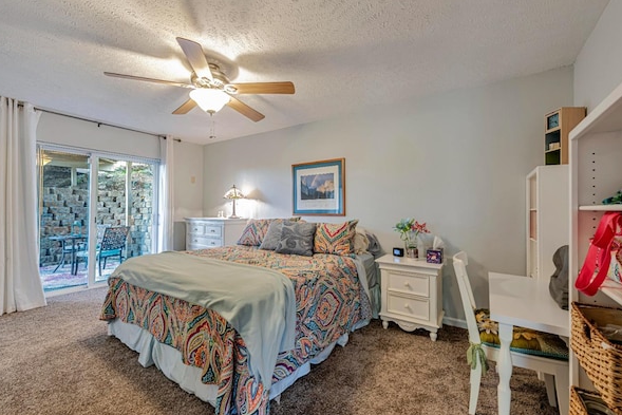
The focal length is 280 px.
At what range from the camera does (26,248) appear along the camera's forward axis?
3.22 m

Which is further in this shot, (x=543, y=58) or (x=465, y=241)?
(x=465, y=241)

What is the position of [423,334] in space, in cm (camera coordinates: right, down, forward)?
(104, 117, 266)

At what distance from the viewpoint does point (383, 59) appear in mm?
2260

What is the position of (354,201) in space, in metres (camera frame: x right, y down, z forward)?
(0.52, -0.08, 3.47)

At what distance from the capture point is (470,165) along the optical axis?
277 centimetres

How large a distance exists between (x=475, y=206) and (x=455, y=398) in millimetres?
1680

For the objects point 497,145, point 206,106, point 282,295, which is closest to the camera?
point 282,295

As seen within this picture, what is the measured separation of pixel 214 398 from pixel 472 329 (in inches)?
59.1

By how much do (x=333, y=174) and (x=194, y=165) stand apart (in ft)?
9.39

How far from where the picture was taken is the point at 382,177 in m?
3.27

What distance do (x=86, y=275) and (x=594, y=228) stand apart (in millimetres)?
5292

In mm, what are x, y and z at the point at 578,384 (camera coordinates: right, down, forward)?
(1075, 714, 1172)

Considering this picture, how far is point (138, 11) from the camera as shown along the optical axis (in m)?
1.67

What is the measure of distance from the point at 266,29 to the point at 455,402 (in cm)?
261

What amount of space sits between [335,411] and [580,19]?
2802 millimetres

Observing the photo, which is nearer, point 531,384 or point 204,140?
point 531,384

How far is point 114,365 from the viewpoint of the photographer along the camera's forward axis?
2.08 metres

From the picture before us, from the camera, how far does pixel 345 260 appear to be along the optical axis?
2663mm

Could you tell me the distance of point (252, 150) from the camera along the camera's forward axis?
450 cm

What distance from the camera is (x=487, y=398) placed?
1.77 m

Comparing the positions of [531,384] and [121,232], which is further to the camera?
[121,232]

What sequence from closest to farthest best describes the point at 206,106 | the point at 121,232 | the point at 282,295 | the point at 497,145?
the point at 282,295 < the point at 206,106 < the point at 497,145 < the point at 121,232
